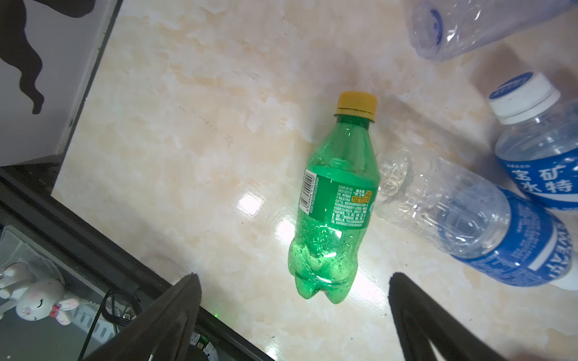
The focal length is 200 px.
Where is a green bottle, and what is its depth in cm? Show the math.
Location: (342, 172)
Edge pixels: (312, 296), (363, 92)
Apparent size = √((363 − 312)² + (296 − 92)²) = 210 px
Real size ≈ 15.7 cm
Distance from the camera = focal length × real size ÷ apparent size = 200 × 15.7 ÷ 210 = 15.0 cm
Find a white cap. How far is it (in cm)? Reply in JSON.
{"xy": [526, 94], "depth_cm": 13.7}
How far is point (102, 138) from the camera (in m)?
0.228
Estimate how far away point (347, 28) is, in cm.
18.2
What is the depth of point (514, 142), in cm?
15.3
